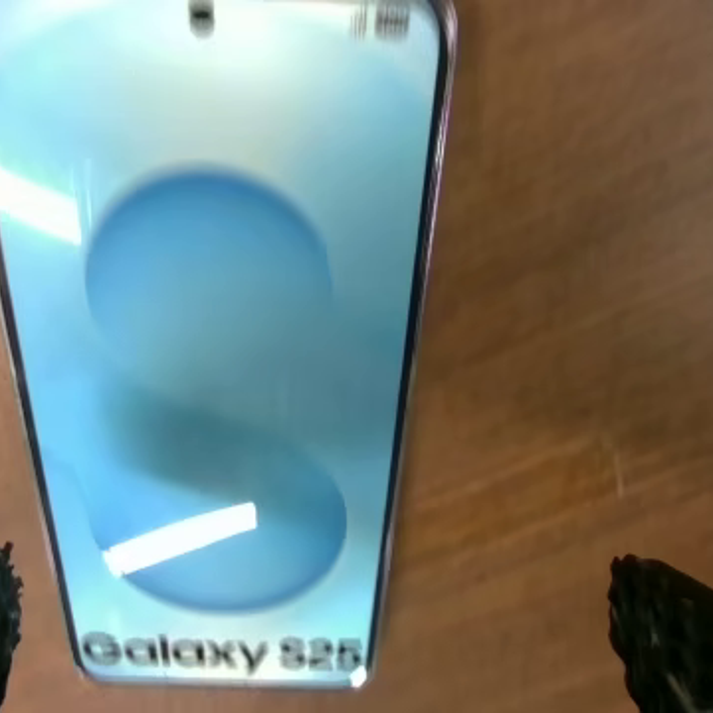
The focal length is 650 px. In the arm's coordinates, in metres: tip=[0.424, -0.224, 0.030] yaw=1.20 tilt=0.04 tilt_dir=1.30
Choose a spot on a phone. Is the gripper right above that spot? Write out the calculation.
Phone: pixel (204, 135)
Where the gripper would land: (318, 469)
Offset right in the picture ~ -0.016 m
Offset up in the picture ~ 0.060 m
Picture right, in the arm's axes = (cos(yaw), sin(yaw)) = (cos(1.20), sin(1.20)) = (0.362, 0.932)
Picture up, in the arm's axes = (-sin(yaw), cos(yaw)) = (-0.932, 0.362)
Move = offset right * picture right + offset up * picture up = -0.016 * (0.362, 0.932) + 0.060 * (-0.932, 0.362) = (-0.062, 0.007) m
New position = tip + move = (0.424, -0.224) + (-0.062, 0.007) = (0.362, -0.217) m
Length of the move = sqrt((-0.062)**2 + 0.007**2) = 0.062 m
Lined up (within 0.02 m)? 0.062 >= 0.02, so no
